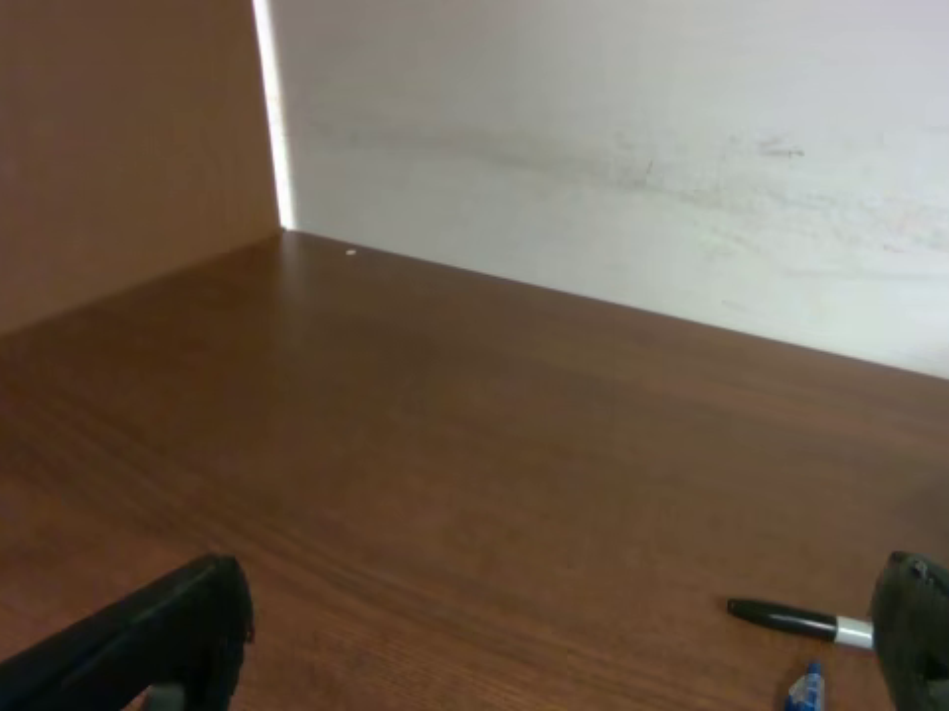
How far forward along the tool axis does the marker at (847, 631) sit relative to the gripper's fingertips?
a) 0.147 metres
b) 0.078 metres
a
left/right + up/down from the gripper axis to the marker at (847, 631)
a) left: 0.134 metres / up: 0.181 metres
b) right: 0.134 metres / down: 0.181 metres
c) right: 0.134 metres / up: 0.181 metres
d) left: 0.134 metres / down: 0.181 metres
b
